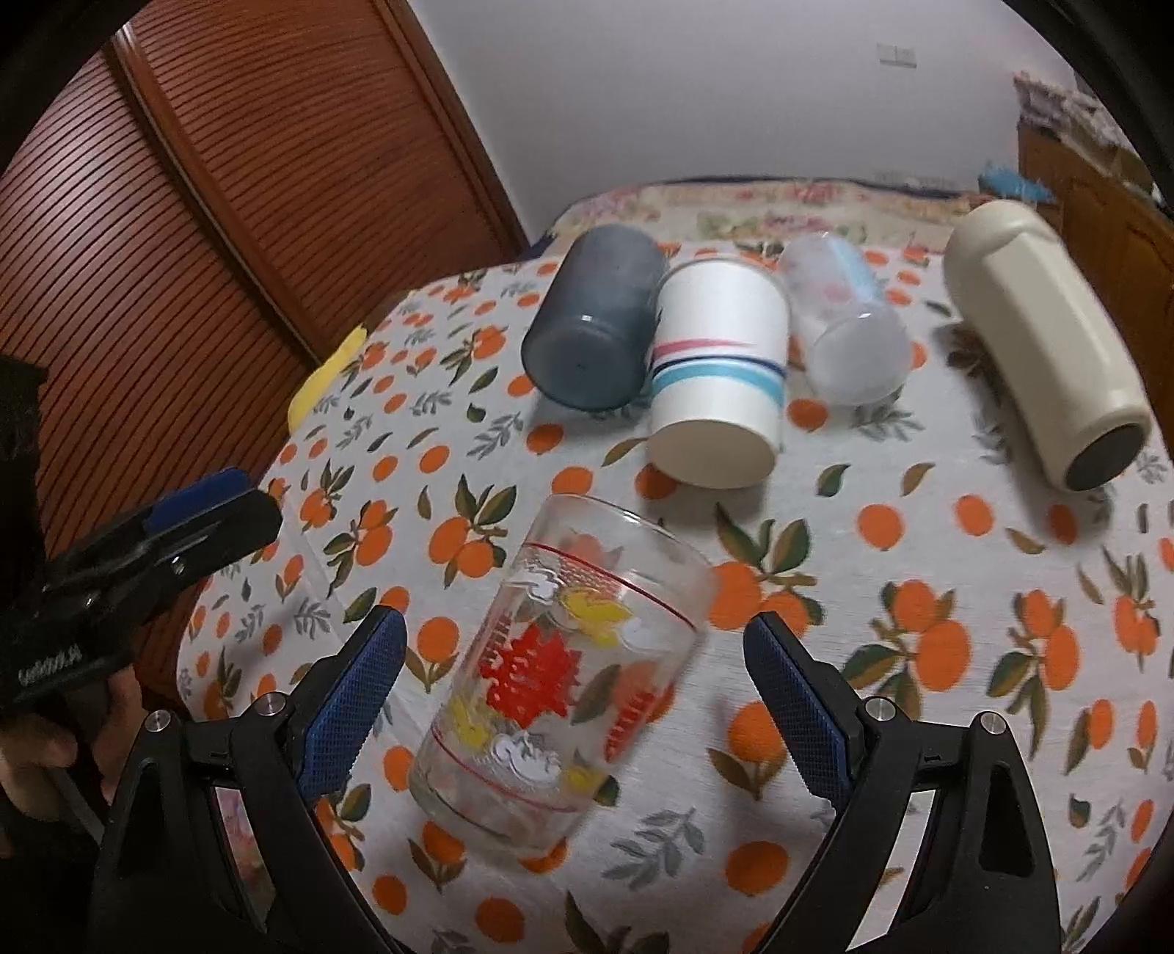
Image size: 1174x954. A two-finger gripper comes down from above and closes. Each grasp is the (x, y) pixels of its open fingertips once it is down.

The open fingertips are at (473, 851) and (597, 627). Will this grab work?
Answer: No

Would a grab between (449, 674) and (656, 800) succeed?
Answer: Yes

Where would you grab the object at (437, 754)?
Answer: [[466, 643], [688, 750]]

